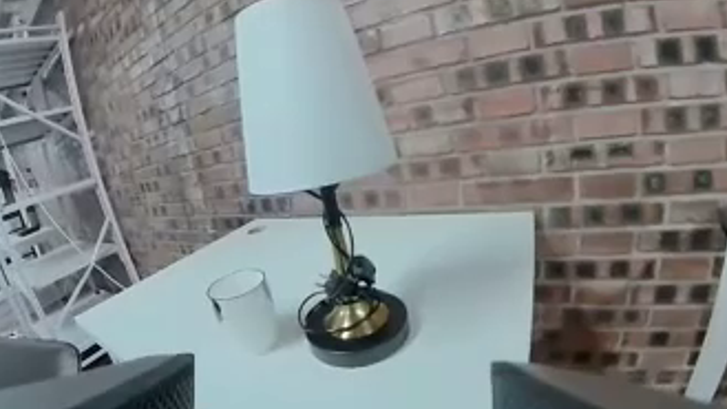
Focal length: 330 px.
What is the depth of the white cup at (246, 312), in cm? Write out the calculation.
Physical span ≈ 6.4 cm
Edges: (222, 322), (272, 303)
Span in the image = √((272 − 222)² + (322 − 303)²) = 53 px
Depth = focal length × physical span / span in the image = 330 × 6.4 / 53 = 39.8 cm
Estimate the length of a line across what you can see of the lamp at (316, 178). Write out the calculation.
Physical span ≈ 11.2 cm
Edges: (251, 186), (371, 173)
Span in the image = √((371 − 251)² + (186 − 173)²) = 121 px
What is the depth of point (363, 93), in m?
0.293
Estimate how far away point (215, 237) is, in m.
1.250
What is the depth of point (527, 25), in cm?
52.7
